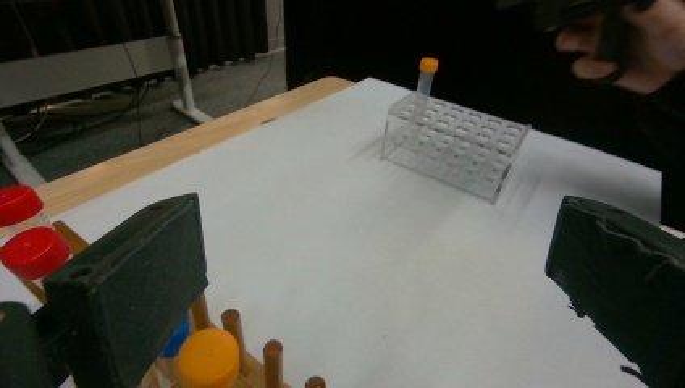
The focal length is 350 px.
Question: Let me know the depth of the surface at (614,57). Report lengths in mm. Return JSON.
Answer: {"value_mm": 324}

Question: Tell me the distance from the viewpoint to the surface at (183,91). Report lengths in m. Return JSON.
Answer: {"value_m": 1.761}

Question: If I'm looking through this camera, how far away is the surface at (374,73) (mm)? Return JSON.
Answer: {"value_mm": 1361}

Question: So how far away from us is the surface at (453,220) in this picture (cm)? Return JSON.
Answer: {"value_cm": 38.1}

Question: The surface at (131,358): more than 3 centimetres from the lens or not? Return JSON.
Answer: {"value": true}

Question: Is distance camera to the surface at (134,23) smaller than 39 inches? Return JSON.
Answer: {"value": false}

